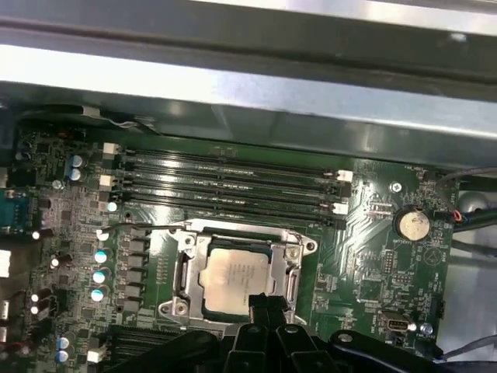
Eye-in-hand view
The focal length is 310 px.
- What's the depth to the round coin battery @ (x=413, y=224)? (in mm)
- 205 millimeters.
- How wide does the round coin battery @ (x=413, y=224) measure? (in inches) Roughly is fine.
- 1 inch.
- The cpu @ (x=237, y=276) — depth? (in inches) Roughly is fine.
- 8 inches.
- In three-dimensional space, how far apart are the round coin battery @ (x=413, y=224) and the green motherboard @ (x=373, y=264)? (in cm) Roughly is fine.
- 4 centimeters.
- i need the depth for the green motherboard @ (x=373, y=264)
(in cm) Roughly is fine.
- 21 centimeters.
